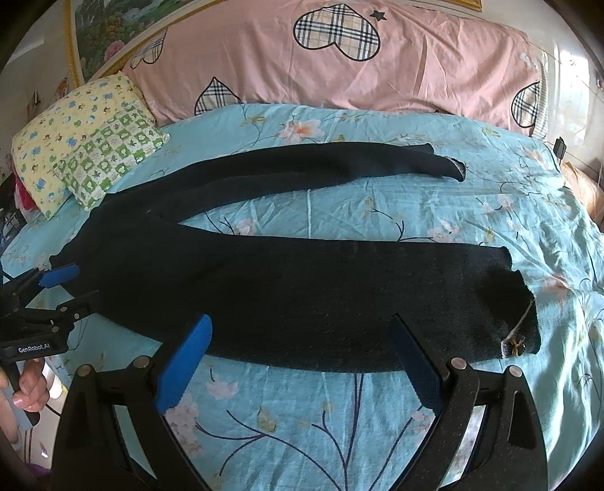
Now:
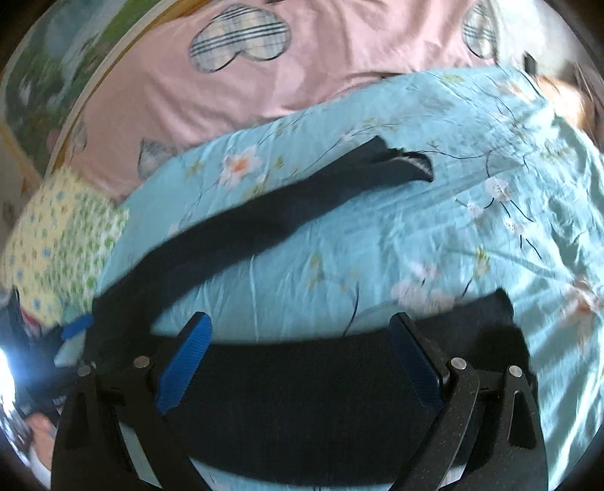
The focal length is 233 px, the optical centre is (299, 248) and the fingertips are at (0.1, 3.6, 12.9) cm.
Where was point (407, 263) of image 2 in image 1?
[439, 220]
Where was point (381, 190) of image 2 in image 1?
[424, 176]
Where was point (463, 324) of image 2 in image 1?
[477, 256]
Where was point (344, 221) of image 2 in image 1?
[394, 185]
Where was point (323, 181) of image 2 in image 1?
[387, 152]
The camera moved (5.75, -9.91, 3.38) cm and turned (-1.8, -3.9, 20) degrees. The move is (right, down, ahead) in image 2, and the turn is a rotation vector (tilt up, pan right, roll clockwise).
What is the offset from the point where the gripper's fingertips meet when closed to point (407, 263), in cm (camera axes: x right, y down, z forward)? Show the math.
Same point in image 1: (439, 220)
Lens distortion: too large to triangulate
Depth by eye ≈ 16.7 cm
Right of the camera ≈ 8.4 cm
Down from the camera ≈ 1.2 cm
From the fingertips = (right, down, depth) - fingertips = (8.4, 1.2, 16.7) - (0.1, 3.6, 12.9) = (8.3, -2.4, 3.8) cm
Between the fingers? no
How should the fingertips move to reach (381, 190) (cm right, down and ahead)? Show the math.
Same point in image 1: (424, 176)
Lens distortion: too large to triangulate
Depth by eye ≈ 22.0 cm
Right of the camera ≈ 8.2 cm
Down from the camera ≈ -5.9 cm
From the fingertips = (right, down, depth) - fingertips = (8.2, -5.9, 22.0) - (0.1, 3.6, 12.9) = (8.1, -9.5, 9.1) cm
Between the fingers? no
